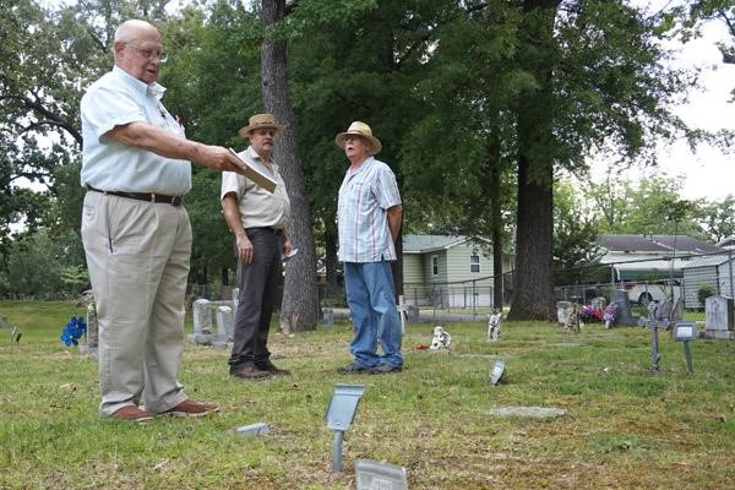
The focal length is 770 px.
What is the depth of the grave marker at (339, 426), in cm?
272.7
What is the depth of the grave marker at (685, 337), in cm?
507.4
